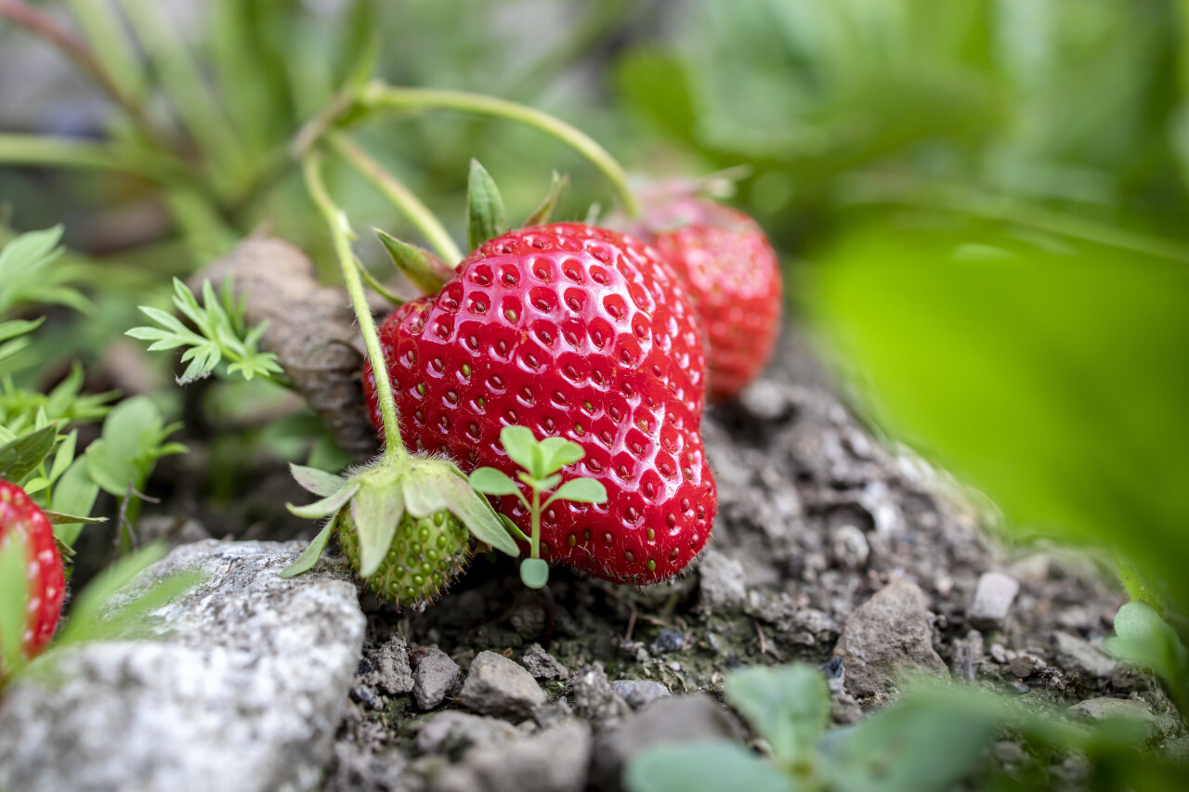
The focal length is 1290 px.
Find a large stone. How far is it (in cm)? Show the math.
Location: (888, 640)
Endpoints: (852, 694), (921, 590)
Size in pixels = √((921 − 852)² + (694 − 590)²) = 125 px
Physical size ≈ 1.2 cm
Distance = focal length × physical size ÷ size in pixels = 1290 × 1.2 ÷ 125 = 12.4 cm
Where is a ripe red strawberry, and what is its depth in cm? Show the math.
Location: (571, 384)
Endpoints: (461, 266), (703, 545)
Size in pixels = √((703 − 461)² + (545 − 266)²) = 369 px
Physical size ≈ 3.6 cm
Distance = focal length × physical size ÷ size in pixels = 1290 × 3.6 ÷ 369 = 12.6 cm
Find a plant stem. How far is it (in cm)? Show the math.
Location: (357, 299)
Endpoints: (312, 149), (402, 458)
Size in pixels = √((402 − 312)² + (458 − 149)²) = 322 px
Physical size ≈ 3.2 cm
Distance = focal length × physical size ÷ size in pixels = 1290 × 3.2 ÷ 322 = 12.8 cm
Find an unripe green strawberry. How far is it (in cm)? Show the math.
Location: (414, 557)
Endpoints: (348, 560), (470, 551)
Size in pixels = √((470 − 348)² + (560 − 551)²) = 122 px
Physical size ≈ 1.1 cm
Distance = focal length × physical size ÷ size in pixels = 1290 × 1.1 ÷ 122 = 11.6 cm
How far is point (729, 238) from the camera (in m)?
0.16
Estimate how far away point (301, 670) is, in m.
0.11
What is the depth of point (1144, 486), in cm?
10.5
